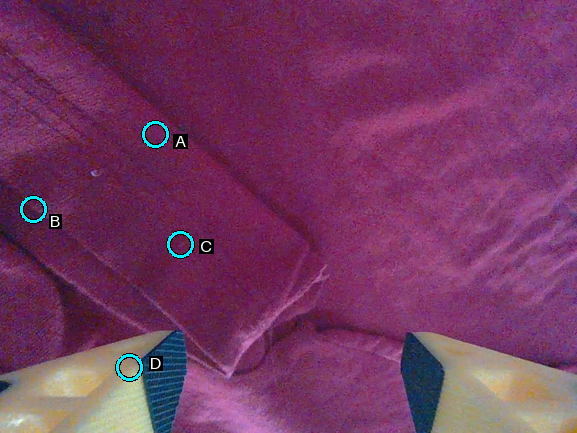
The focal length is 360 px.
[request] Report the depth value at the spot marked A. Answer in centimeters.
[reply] 10.1 centimetres
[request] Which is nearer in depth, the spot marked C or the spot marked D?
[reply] the spot marked D
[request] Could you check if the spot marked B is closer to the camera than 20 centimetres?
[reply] yes
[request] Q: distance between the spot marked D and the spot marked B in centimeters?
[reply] 5.4 centimetres
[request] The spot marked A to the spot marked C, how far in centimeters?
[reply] 3.3 centimetres
